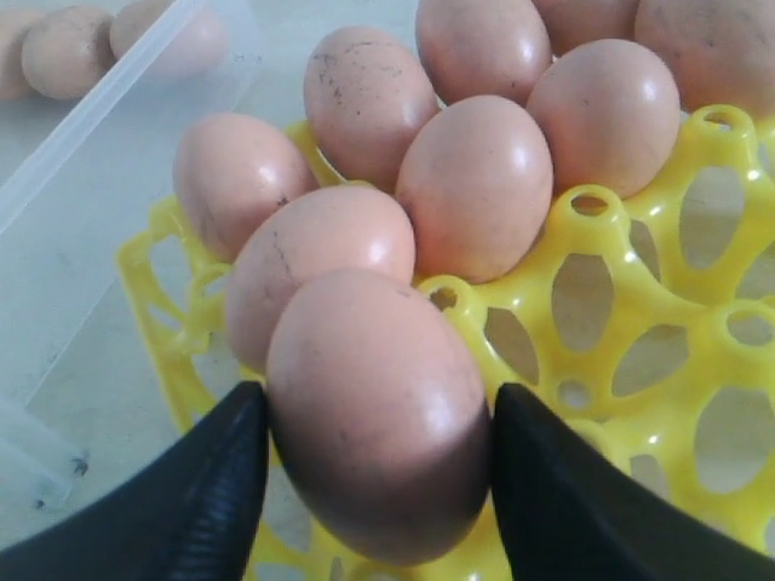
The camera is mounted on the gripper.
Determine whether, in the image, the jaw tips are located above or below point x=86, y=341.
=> Below.
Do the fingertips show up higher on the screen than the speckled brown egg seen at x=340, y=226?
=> No.
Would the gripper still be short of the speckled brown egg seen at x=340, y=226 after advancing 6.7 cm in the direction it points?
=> No.
